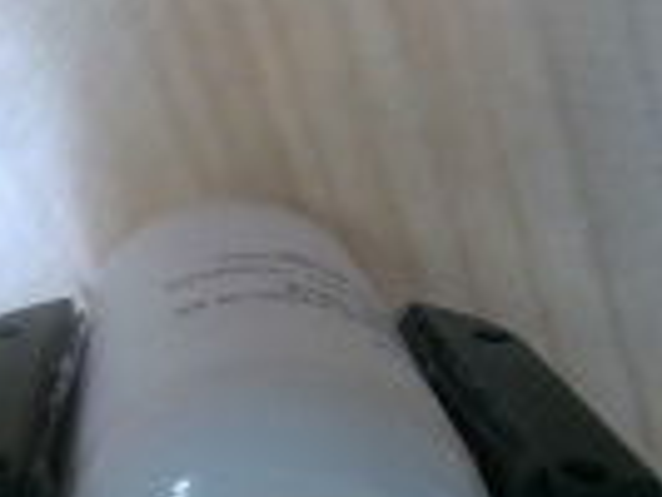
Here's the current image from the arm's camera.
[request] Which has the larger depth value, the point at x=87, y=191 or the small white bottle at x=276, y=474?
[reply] The point at x=87, y=191
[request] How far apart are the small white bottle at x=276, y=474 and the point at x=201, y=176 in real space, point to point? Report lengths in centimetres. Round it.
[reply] 6 centimetres
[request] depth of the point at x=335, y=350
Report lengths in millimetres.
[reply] 80 millimetres
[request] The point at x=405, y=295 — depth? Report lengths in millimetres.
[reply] 128 millimetres
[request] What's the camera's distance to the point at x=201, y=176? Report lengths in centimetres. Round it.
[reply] 12 centimetres
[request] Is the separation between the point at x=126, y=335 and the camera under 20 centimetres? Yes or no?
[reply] Yes
